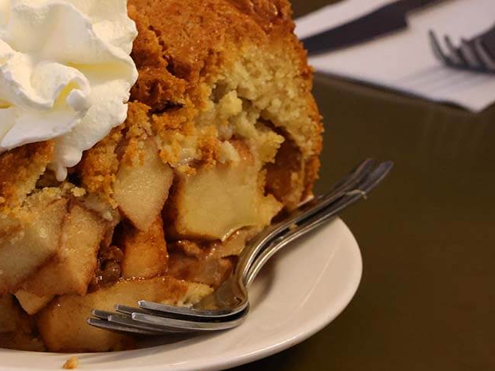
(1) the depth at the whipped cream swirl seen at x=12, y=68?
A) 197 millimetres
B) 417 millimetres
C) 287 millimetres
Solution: B
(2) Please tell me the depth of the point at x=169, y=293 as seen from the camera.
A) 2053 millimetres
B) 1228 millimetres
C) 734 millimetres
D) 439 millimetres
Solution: D
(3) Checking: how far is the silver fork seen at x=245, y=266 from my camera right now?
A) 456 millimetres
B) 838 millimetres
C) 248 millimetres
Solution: A
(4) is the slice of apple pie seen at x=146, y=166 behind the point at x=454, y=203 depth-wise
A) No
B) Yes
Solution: A
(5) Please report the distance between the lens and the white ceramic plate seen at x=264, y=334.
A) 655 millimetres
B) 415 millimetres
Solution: B
